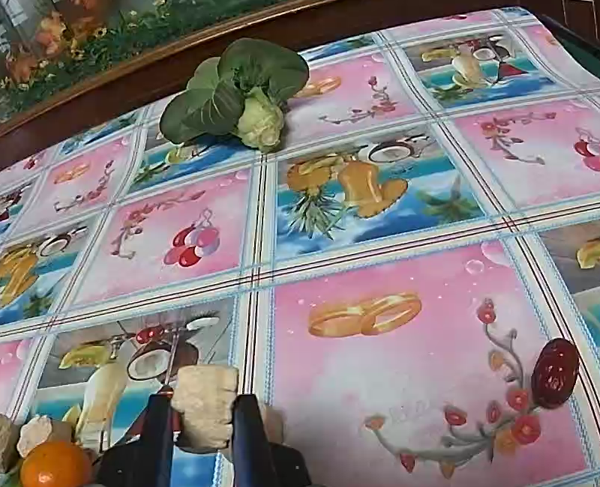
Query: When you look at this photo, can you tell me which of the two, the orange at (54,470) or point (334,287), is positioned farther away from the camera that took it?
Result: Point (334,287)
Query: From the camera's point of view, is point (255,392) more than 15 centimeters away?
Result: Yes
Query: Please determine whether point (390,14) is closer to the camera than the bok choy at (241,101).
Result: No
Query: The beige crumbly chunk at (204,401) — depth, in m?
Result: 0.108 meters
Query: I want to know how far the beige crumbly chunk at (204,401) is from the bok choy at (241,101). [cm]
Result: 29.7 centimeters
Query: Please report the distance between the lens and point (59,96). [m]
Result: 1.148 meters
